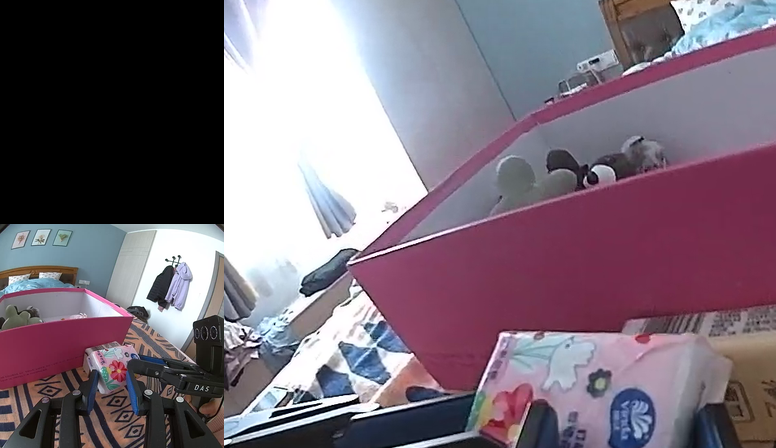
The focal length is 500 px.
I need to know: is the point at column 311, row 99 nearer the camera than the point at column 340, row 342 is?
No.
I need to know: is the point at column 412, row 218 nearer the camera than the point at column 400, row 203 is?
Yes.
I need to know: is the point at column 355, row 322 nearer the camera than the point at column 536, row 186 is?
No.
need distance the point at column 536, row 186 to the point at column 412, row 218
90 millimetres.
